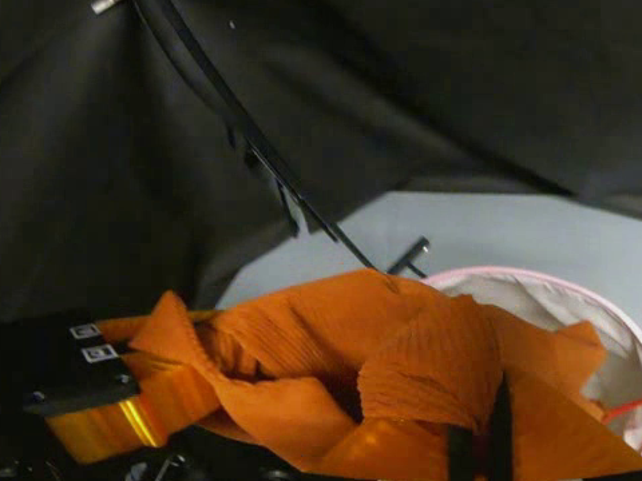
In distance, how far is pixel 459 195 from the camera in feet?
3.886

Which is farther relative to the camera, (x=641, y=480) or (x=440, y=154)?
(x=440, y=154)

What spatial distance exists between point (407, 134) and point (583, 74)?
45.2 centimetres

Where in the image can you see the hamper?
(606, 329)

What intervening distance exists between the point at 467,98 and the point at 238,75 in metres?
0.514

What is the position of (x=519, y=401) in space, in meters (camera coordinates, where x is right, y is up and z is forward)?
(0.053, -0.057, 0.109)

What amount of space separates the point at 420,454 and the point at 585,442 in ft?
0.135

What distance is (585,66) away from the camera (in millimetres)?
525

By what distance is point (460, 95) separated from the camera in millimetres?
733

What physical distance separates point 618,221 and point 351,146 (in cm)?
74.3

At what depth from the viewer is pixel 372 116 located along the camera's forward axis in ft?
2.998

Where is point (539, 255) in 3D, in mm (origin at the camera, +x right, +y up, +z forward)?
(561, -58, 1003)

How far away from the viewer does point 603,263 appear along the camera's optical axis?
0.902 metres

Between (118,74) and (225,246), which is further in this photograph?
(225,246)

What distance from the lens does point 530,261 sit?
3.323 feet

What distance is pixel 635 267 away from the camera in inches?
33.54

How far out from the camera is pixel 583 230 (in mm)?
957

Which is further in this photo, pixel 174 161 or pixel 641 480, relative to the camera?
pixel 174 161
